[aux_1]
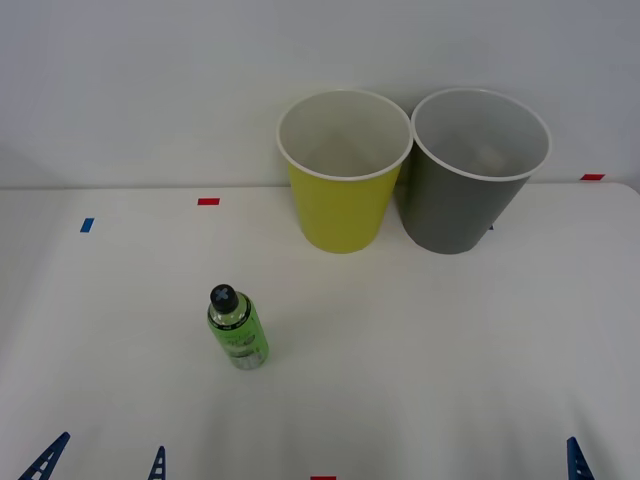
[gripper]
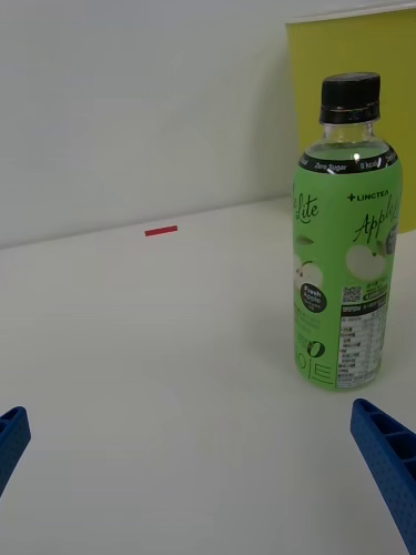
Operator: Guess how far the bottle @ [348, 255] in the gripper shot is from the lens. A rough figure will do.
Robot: Approximately 26 centimeters
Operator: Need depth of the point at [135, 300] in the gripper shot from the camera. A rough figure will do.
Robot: Approximately 46 centimeters
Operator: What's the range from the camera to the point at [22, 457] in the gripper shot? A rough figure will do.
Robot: Approximately 30 centimeters
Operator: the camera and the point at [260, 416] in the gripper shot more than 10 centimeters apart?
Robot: Yes
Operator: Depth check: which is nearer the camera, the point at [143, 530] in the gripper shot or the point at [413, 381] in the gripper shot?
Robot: The point at [143, 530] in the gripper shot
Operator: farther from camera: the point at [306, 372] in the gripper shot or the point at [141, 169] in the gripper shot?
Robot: The point at [141, 169] in the gripper shot
